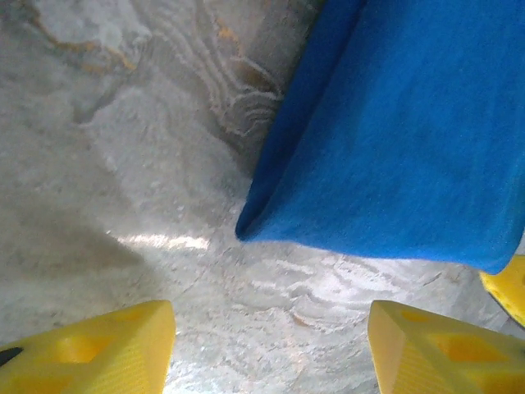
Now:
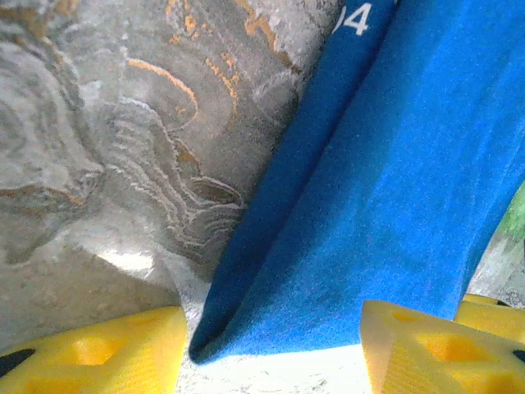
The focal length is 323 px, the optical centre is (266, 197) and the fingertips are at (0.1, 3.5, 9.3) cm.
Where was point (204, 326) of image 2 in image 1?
[245, 214]
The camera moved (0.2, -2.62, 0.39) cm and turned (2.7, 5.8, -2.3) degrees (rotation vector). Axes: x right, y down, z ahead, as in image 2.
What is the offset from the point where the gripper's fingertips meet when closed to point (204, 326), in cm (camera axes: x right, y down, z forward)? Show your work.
Match in image 1: (245, 214)
Lens distortion: small
With the camera's turn undone = (245, 214) rotated by (-2.7, -5.8, 2.3) degrees = (211, 228)
Shift in y = 228 - 326 = -98 px
Pixels from centre = 228 - 197 = 31 px
Depth = (focal length * move down - pixels from centre * move ahead) / shift = (323 * (-2.62) - 31 * 0.39) / (-98) = (-846.26 - 12.09) / (-98) = -858.35 / (-98) = 8.8 cm
Right of the camera = (x - centre x) * depth / focal length = (204 - 266) * 8.8 / 323 = -1.7 cm
Down from the camera = (y - centre y) * depth / focal length = (326 - 197) * 8.8 / 323 = 3.5 cm
From the fingertips = (right, down, depth) - fingertips = (-1.7, 3.5, 8.8) - (0.1, 3.5, 9.3) = (-1.8, 0.0, -0.5) cm
Between the fingers? yes
